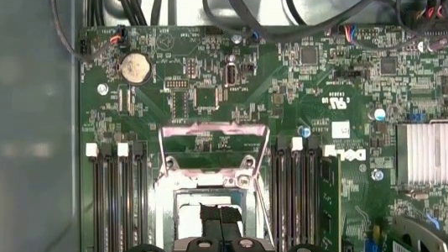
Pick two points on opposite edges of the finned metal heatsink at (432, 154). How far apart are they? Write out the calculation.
Physical span: about 4.2 cm
Edges: (432, 123), (433, 184)
Apparent span = sqrt((433 - 432)^2 + (184 - 123)^2) = 61 px
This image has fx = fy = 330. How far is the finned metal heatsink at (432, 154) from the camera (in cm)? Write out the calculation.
Depth = focal length * physical span / apparent span = 330 * 4.2 / 61 = 22.7 cm
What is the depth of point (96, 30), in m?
0.236
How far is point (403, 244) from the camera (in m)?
0.199
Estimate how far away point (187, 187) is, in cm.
23.1
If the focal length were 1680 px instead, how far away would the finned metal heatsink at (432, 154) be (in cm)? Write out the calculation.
Depth = focal length * physical span / apparent span = 1680 * 4.2 / 61 = 115.7 cm
